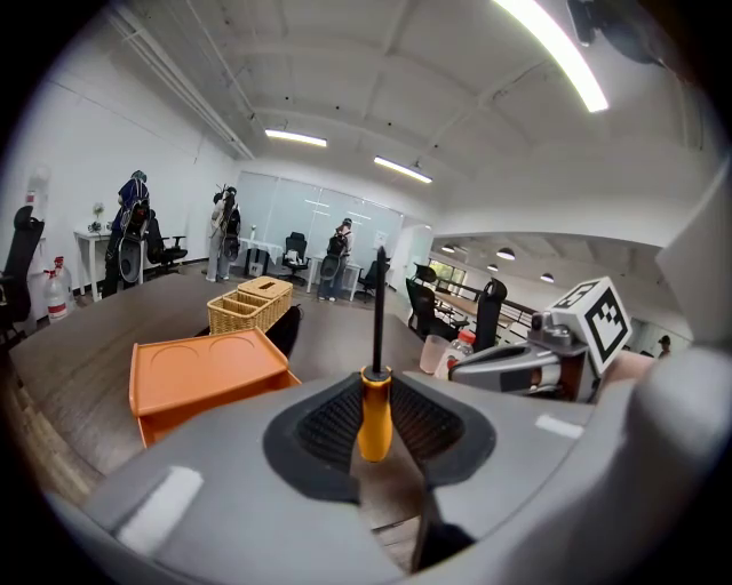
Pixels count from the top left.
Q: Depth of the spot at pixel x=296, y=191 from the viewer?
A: 345 cm
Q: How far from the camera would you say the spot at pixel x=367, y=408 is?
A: 11 cm
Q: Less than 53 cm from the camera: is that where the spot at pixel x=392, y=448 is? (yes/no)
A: yes
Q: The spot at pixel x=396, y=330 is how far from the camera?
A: 72 cm
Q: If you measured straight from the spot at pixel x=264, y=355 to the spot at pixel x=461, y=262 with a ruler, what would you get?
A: 547 cm
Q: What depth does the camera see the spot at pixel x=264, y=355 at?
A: 27 cm
